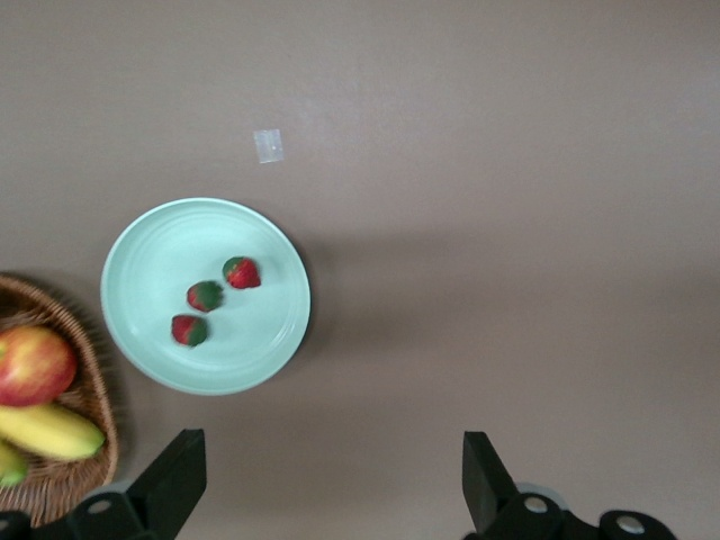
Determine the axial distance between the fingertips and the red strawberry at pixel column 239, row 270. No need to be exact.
Roughly 26 cm ahead of the tips.

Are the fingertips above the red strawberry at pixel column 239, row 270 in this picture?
No.

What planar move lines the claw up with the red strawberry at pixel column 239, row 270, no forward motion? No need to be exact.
Approximately 11 cm left and 4 cm up.

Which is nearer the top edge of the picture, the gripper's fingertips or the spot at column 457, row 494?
The gripper's fingertips are nearer the top of the picture than the spot at column 457, row 494.

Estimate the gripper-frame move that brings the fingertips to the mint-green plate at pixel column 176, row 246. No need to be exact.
Go 17 cm left, 7 cm up and 27 cm forward.

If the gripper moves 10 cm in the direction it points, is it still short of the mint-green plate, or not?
yes

